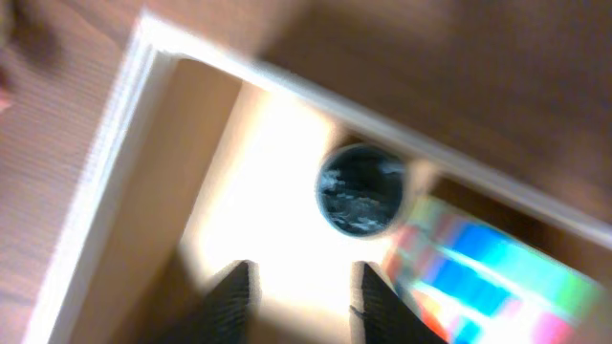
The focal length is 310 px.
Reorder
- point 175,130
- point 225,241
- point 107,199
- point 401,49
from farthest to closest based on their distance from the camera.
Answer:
point 225,241, point 401,49, point 175,130, point 107,199

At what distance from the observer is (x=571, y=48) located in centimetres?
17.5

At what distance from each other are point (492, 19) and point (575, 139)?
8.7 cm

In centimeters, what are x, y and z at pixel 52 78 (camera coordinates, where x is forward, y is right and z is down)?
(19.2, -15.7, -5.7)

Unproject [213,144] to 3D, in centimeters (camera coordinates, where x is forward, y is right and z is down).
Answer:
(18.4, -5.3, -1.5)

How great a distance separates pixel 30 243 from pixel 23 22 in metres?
0.142

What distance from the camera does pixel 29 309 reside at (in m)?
0.216

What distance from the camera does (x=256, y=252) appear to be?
7.90 inches

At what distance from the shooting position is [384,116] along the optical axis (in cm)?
18.5

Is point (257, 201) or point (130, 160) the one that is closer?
point (130, 160)

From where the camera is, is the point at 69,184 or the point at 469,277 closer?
the point at 469,277

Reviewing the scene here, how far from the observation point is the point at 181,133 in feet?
0.432

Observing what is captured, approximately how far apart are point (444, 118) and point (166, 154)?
0.153 meters

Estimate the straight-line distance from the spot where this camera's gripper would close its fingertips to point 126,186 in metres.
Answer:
0.070

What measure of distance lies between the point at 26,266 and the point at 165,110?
0.642 ft

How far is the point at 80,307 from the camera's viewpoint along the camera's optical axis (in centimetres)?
11.6

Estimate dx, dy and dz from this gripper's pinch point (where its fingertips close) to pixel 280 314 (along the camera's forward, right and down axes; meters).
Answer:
(0.111, -0.015, 0.061)

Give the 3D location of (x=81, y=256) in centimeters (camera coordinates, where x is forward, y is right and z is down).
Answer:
(10.2, -7.3, 2.8)

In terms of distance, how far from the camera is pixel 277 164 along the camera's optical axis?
192mm

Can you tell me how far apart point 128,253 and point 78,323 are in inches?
1.19

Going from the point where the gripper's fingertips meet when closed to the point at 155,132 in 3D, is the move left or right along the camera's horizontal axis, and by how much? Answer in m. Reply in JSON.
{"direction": "left", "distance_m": 0.052}

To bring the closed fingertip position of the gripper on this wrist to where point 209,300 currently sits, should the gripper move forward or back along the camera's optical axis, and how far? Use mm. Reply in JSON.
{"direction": "back", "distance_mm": 26}

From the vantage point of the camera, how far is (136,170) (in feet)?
0.359

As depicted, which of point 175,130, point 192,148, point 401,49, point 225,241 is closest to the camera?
point 175,130

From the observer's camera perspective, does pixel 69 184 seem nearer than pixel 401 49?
No

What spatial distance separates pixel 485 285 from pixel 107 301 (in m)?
0.168

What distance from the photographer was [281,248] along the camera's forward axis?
19.9 cm
